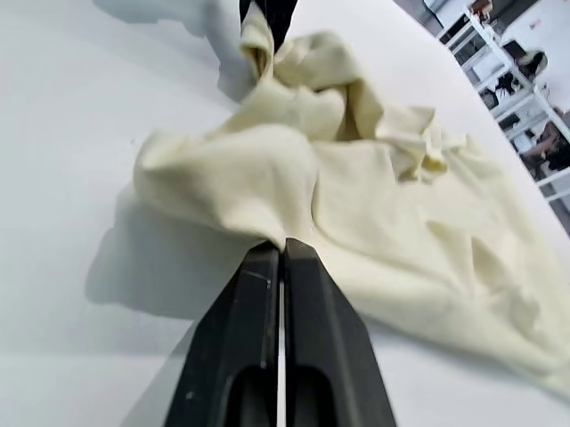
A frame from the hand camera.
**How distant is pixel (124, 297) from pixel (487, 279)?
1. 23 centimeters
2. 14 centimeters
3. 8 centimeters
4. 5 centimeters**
1

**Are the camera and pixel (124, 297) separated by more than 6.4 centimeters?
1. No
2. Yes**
2

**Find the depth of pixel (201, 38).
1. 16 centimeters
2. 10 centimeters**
1

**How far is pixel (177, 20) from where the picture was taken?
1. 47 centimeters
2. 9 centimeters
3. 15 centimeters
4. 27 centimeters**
3

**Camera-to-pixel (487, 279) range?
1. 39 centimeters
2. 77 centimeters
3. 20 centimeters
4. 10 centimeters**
3

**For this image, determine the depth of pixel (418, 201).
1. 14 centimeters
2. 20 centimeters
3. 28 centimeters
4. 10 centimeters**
2

